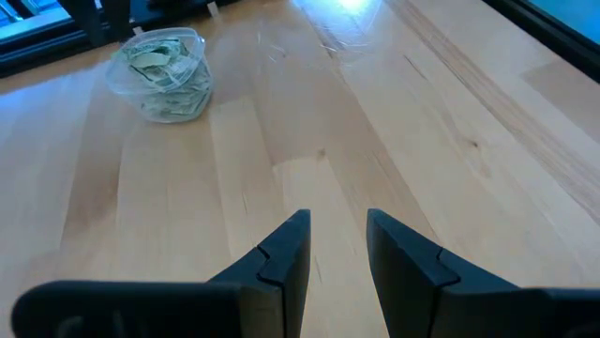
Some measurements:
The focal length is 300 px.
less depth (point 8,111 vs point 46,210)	Point 46,210.
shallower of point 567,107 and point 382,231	Point 382,231.
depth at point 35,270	10 in.
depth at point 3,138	14 in.
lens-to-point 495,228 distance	8 in.
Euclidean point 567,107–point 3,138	23 in.
